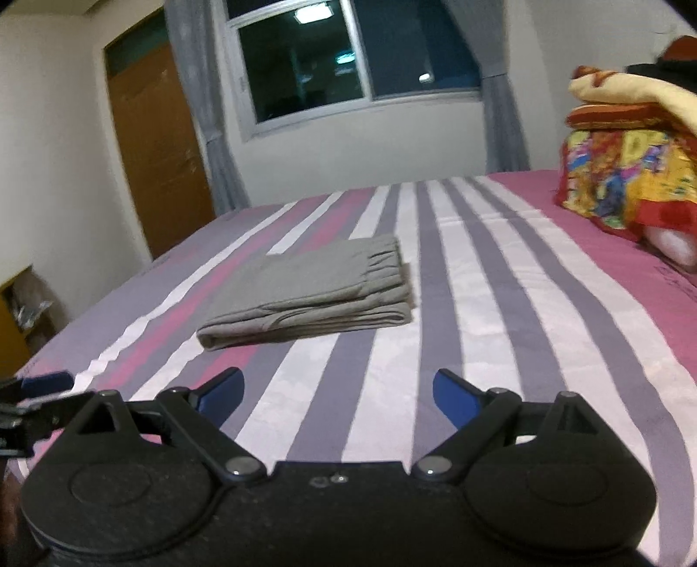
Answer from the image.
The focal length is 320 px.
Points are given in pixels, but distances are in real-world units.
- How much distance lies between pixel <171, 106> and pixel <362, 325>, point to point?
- ~210.2 centimeters
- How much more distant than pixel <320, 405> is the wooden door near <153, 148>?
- ~144.9 centimeters
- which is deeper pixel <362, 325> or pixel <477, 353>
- pixel <362, 325>
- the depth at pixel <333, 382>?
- ~30.4 centimeters
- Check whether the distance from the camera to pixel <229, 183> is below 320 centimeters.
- yep
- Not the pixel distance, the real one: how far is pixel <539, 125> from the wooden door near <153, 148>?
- ~250.6 centimeters
